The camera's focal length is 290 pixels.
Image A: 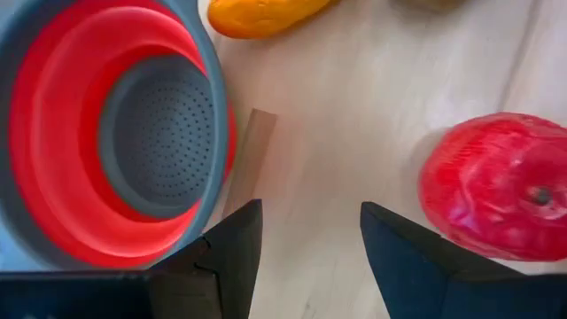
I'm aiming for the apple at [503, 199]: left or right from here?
right
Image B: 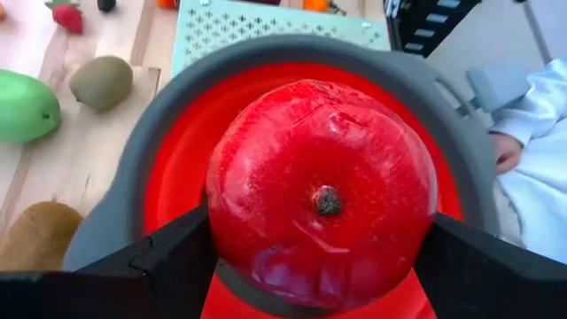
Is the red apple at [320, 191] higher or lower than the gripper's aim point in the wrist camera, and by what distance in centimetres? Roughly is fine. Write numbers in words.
two centimetres up
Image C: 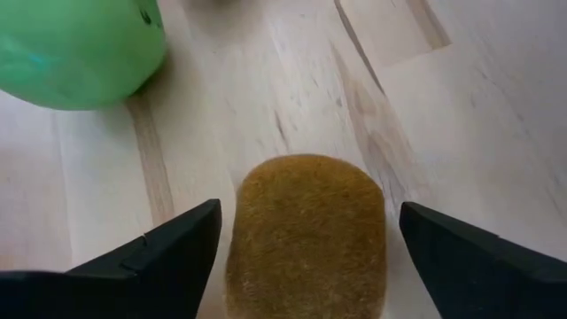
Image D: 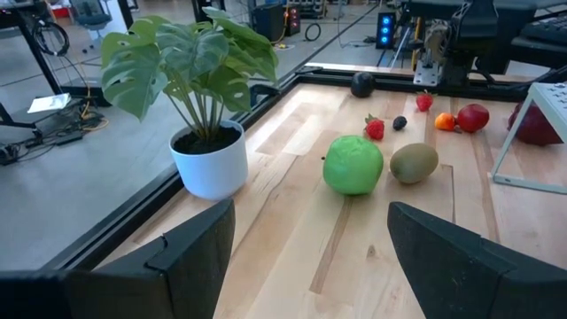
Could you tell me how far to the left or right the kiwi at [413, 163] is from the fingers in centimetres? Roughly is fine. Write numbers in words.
sixteen centimetres right
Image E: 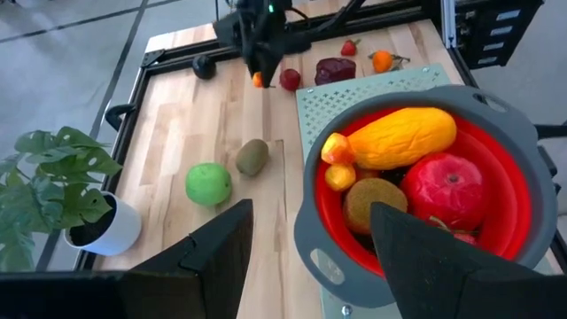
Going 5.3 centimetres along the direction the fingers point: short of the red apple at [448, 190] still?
yes
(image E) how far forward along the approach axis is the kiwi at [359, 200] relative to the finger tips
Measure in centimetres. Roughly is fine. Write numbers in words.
thirteen centimetres
